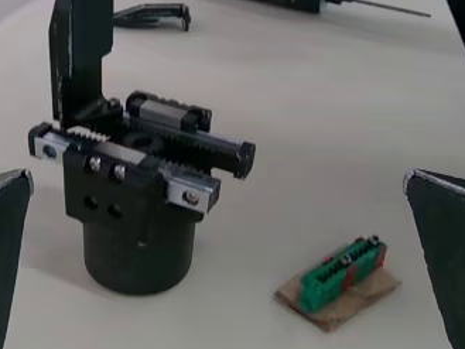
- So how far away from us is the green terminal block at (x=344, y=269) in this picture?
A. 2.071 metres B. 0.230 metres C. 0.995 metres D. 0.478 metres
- B. 0.230 metres
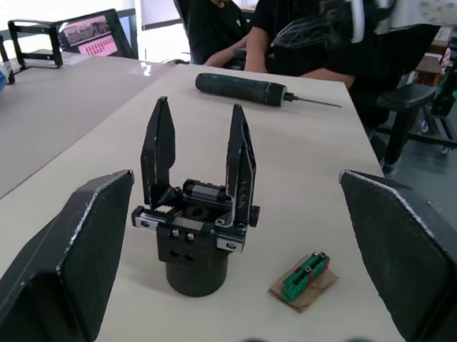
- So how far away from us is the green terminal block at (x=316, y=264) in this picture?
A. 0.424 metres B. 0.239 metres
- B. 0.239 metres
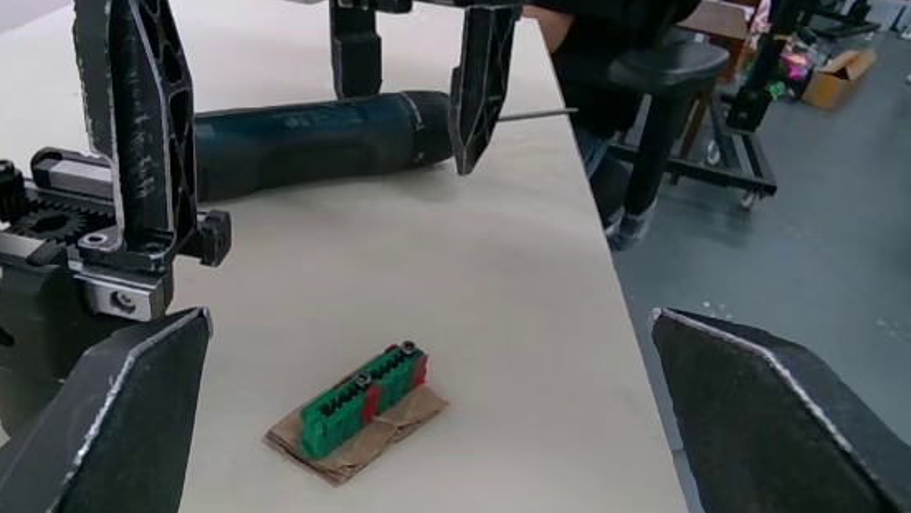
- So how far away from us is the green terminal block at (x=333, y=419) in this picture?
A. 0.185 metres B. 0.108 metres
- A. 0.185 metres
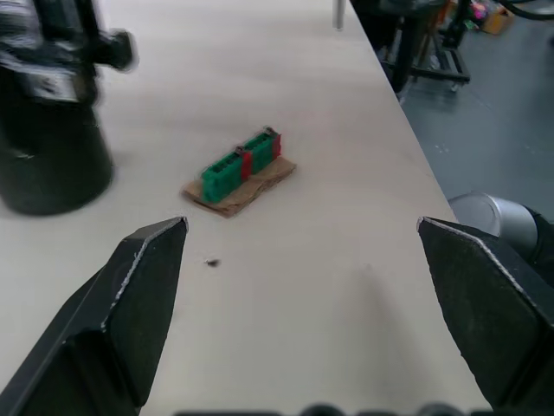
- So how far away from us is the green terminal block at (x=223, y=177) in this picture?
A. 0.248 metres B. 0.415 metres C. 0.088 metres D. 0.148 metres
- D. 0.148 metres
